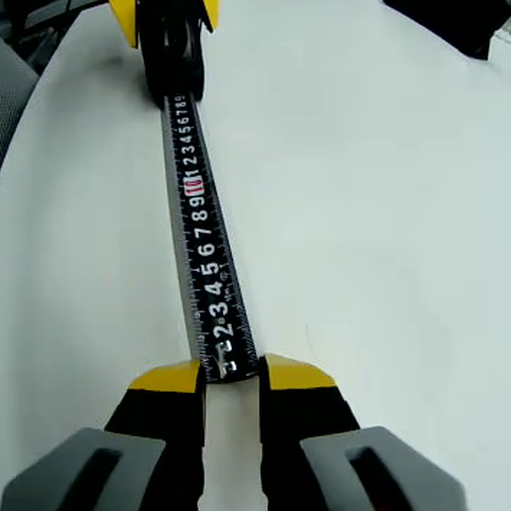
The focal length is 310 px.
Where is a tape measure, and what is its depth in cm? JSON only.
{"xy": [226, 346], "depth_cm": 12.2}
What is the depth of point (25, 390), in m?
0.115
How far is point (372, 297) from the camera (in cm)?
13.8
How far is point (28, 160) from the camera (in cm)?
20.6
